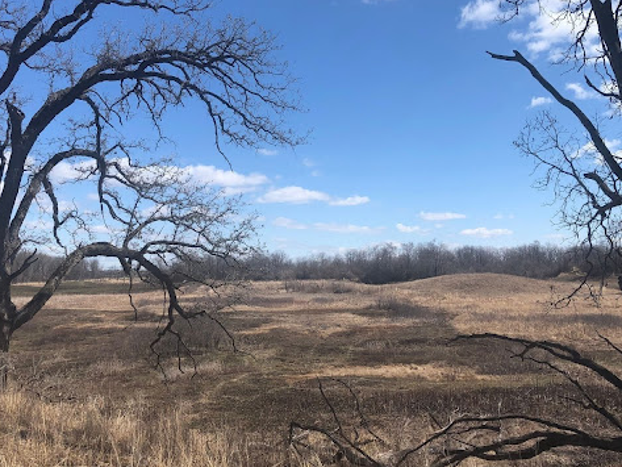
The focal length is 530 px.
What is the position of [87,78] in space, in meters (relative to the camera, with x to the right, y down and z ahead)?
(-4.55, -3.16, 10.71)

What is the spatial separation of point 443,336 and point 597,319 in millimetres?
12664

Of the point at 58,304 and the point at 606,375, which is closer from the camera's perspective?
the point at 606,375

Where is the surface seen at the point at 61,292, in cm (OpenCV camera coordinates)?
(-3514, 831, 7486)

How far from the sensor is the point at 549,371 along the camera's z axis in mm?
19456

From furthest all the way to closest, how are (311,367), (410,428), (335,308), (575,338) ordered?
(335,308) → (575,338) → (311,367) → (410,428)

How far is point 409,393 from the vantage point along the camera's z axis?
16763 millimetres

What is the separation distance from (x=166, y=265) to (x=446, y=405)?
27.8ft

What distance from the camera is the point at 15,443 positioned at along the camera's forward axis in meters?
5.52

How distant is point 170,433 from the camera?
8.13m

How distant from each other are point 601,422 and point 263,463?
30.6 feet

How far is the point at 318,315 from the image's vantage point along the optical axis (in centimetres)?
4481

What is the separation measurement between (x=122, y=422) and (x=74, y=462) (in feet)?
9.24

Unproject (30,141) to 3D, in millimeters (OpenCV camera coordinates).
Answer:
(-5652, -1857, 10650)

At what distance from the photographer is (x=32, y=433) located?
653 cm

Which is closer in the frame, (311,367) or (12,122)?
(12,122)

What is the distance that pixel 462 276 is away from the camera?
7459cm

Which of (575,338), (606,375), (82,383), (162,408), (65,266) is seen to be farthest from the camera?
(575,338)

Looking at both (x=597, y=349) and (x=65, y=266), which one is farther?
(x=597, y=349)

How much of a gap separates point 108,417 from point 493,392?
11514 mm

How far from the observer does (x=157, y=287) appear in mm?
10914

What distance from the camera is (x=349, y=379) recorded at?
19875 mm

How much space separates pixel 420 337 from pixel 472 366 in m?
8.99
